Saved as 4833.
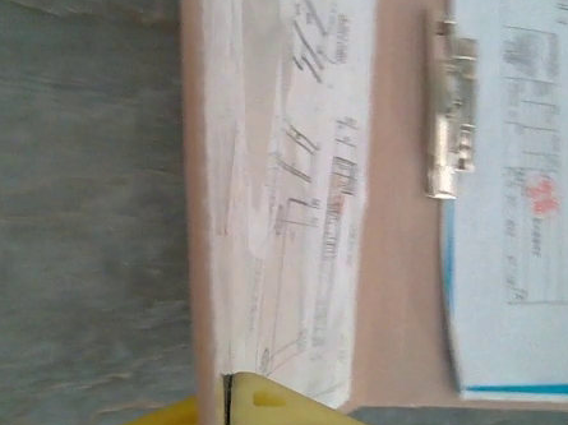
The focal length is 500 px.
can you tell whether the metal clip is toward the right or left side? right
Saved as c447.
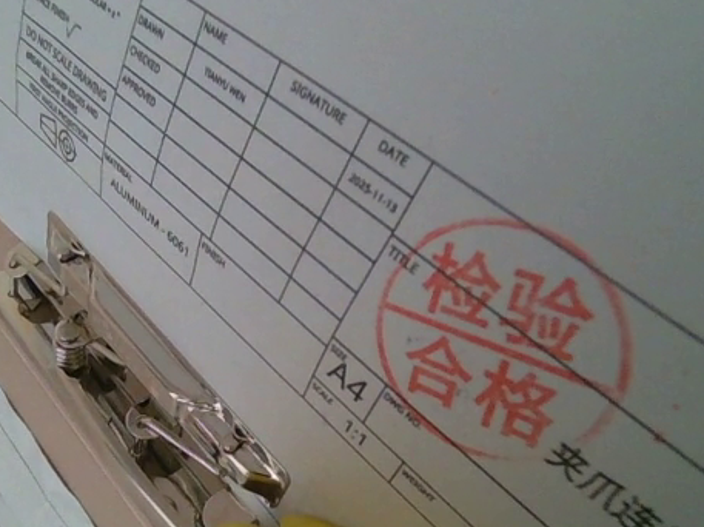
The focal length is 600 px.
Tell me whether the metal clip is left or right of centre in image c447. left
